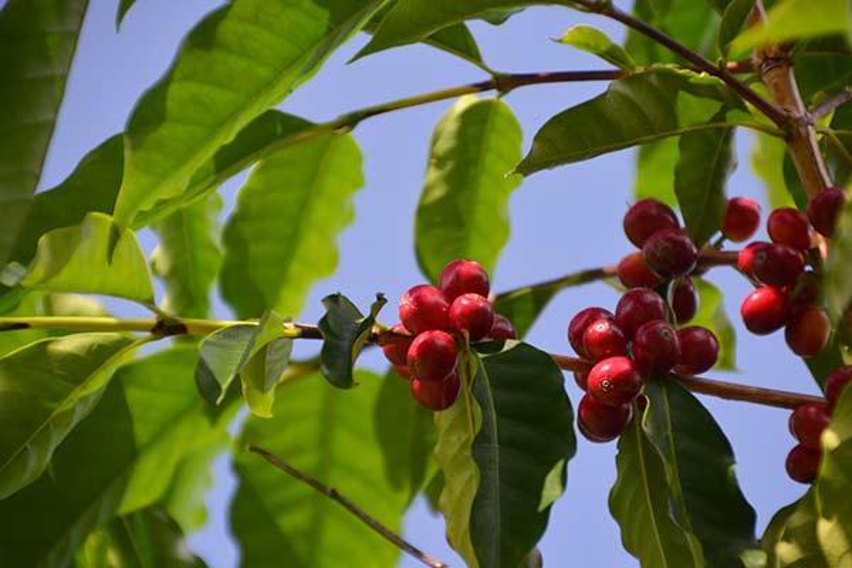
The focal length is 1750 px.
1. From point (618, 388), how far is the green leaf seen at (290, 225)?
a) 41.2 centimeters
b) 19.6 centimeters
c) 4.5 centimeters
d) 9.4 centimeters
b) 19.6 centimeters
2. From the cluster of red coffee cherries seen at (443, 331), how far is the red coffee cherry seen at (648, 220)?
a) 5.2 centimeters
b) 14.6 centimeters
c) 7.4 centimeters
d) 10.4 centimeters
c) 7.4 centimeters
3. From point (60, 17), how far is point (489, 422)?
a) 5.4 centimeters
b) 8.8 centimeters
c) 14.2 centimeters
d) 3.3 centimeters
c) 14.2 centimeters
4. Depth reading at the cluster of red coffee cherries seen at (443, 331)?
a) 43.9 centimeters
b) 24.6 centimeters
a) 43.9 centimeters
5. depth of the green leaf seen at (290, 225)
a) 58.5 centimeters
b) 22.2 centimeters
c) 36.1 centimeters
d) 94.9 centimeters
a) 58.5 centimeters
